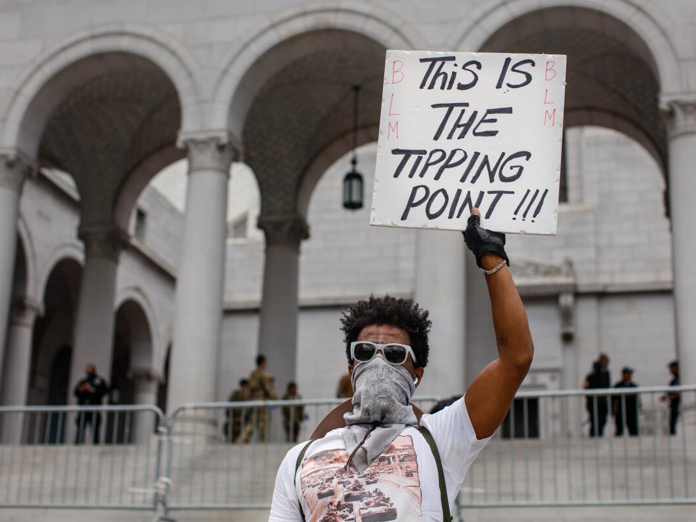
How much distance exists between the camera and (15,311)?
984 inches

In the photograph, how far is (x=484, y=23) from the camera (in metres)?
15.9

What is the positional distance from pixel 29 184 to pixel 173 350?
38.2 feet

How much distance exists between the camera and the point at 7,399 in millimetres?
24408

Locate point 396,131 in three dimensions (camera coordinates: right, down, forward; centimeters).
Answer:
(20, -53, 439)

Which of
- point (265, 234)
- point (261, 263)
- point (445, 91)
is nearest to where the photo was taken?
point (445, 91)

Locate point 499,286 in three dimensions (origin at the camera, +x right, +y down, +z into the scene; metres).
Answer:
(0.52, 0.09, 3.67)

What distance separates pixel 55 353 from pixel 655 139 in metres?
18.4

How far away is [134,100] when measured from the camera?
829 inches

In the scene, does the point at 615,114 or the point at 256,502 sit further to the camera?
the point at 615,114

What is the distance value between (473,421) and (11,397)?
878 inches

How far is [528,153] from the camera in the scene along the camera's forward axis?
427 centimetres

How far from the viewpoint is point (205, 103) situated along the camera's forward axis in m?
16.8

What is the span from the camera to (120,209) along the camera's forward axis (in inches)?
888

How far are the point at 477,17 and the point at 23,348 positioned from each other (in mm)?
13838

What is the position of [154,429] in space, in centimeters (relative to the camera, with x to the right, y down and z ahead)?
(-515, 450, 2872)

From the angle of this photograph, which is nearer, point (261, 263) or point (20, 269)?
point (20, 269)

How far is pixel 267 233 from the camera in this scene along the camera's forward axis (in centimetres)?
2153

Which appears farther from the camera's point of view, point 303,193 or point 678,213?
point 303,193

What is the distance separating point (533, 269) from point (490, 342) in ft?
32.9

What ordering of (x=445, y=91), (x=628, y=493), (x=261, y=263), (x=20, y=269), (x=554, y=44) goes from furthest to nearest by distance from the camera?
(x=261, y=263), (x=20, y=269), (x=554, y=44), (x=628, y=493), (x=445, y=91)

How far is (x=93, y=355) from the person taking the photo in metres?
20.9

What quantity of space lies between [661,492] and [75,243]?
19653 millimetres
